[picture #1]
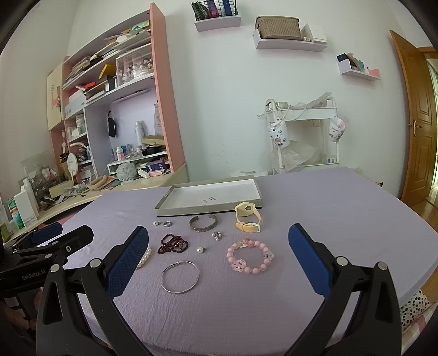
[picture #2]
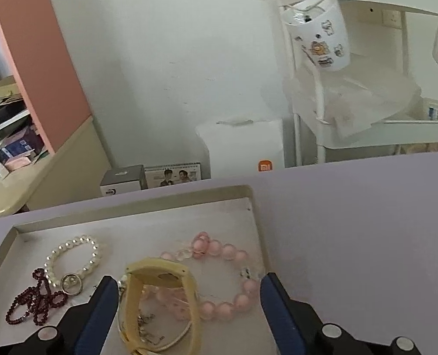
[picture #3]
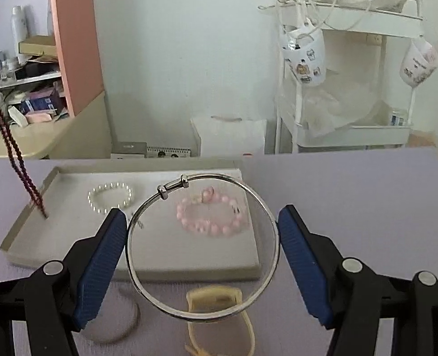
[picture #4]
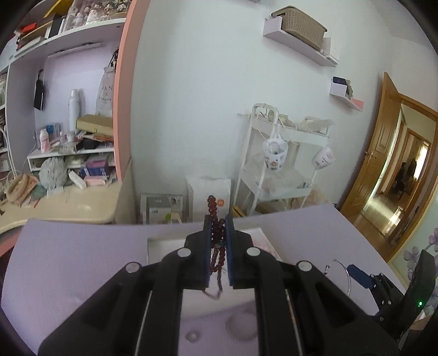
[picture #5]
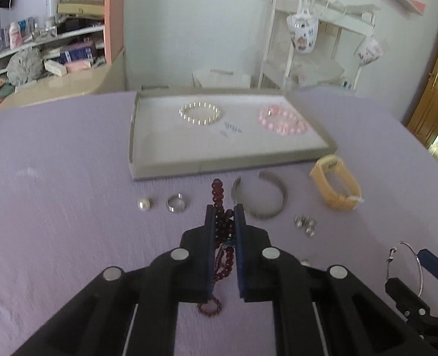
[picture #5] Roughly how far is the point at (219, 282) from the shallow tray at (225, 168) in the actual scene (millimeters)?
139 millimeters

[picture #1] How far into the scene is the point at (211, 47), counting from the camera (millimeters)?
887 millimeters

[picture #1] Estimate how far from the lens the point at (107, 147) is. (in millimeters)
1100 millimeters

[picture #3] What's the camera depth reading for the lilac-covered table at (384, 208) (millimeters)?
342 millimeters

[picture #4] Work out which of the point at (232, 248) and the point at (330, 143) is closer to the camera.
the point at (232, 248)

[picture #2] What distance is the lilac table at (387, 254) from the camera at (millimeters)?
190 millimeters

